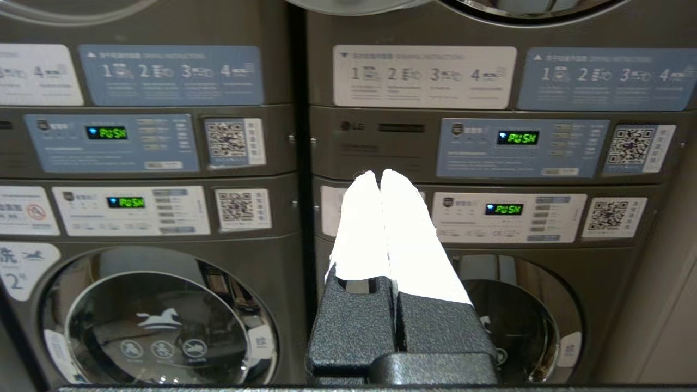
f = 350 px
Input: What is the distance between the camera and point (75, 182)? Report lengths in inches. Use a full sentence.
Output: Point (75, 182) sits 25.8in from the camera.
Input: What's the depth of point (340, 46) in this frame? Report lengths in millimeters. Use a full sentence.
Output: From where the picture was taken, point (340, 46) is about 561mm away.
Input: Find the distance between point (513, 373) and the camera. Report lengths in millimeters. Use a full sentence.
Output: Relative to the camera, point (513, 373) sits at a depth of 845mm.
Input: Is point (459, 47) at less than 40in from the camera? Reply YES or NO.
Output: YES
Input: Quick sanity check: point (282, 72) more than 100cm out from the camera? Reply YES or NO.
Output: NO
